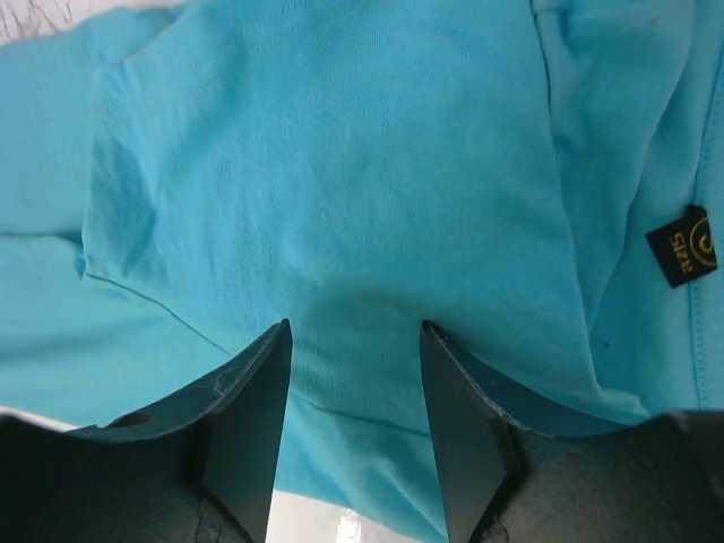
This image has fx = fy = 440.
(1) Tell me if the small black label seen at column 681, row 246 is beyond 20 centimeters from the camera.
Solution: No.
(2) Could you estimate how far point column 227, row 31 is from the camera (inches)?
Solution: 5.8
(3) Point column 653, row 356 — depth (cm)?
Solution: 12.8
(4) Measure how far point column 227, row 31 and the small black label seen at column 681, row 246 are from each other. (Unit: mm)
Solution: 155
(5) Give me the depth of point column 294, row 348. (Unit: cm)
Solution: 16.3
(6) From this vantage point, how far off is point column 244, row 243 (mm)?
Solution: 162
